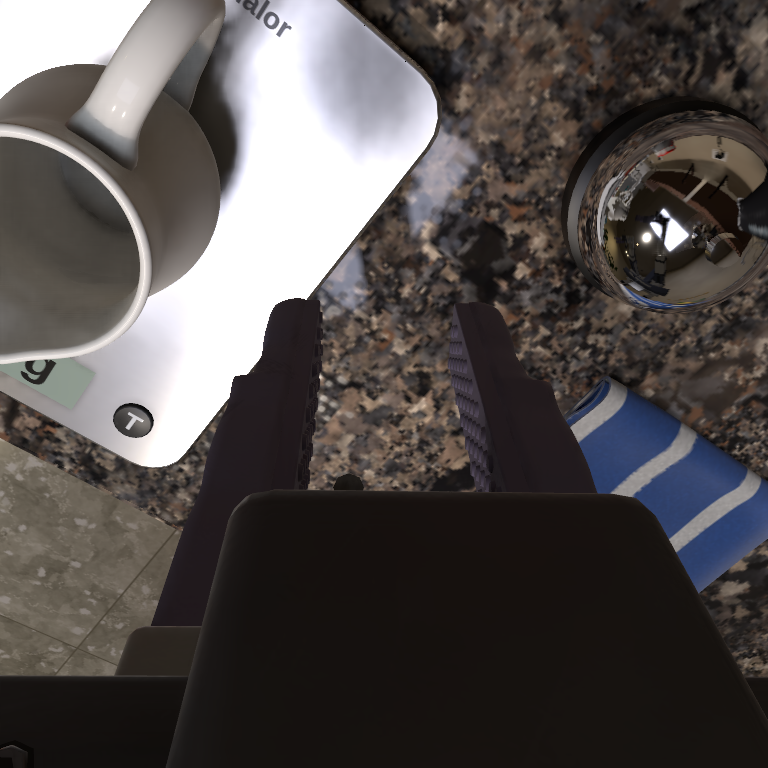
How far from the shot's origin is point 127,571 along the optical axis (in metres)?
1.623

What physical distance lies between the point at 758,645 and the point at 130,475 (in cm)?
39.4

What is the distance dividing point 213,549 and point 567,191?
0.243 meters

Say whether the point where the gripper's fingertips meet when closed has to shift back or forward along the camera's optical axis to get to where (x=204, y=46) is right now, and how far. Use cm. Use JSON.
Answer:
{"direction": "forward", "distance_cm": 3.6}

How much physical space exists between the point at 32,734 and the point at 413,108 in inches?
9.53

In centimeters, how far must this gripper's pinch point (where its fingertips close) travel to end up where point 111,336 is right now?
7.7

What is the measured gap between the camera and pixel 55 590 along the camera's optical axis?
1.647 m

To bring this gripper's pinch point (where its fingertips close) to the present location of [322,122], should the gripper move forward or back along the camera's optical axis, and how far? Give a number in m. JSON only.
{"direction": "forward", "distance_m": 0.090}

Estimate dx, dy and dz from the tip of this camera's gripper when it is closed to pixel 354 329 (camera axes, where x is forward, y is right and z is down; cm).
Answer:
(15.3, -1.4, -1.3)

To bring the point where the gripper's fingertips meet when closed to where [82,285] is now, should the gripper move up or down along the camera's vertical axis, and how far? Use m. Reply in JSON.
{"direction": "up", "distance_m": 0.022}

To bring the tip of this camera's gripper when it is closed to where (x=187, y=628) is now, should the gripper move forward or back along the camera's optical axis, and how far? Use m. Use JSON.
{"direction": "back", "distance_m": 0.093}

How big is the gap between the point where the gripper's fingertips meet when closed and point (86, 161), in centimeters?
8.2

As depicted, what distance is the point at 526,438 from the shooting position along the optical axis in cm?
11.3

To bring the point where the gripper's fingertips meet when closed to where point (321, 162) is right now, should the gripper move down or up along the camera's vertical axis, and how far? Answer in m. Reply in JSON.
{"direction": "up", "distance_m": 0.072}

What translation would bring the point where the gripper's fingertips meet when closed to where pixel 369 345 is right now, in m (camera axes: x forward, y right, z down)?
(0.157, -0.007, -0.006)

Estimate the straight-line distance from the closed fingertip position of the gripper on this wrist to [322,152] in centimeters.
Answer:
12.4

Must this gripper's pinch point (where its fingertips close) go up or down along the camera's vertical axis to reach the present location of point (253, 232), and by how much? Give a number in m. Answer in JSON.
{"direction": "up", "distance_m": 0.048}

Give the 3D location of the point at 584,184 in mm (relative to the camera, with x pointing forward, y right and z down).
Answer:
(278, 80, -80)

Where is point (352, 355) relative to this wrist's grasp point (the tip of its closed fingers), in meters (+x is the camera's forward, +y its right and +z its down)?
(0.160, -0.015, -0.001)

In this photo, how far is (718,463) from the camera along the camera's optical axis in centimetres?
35.7
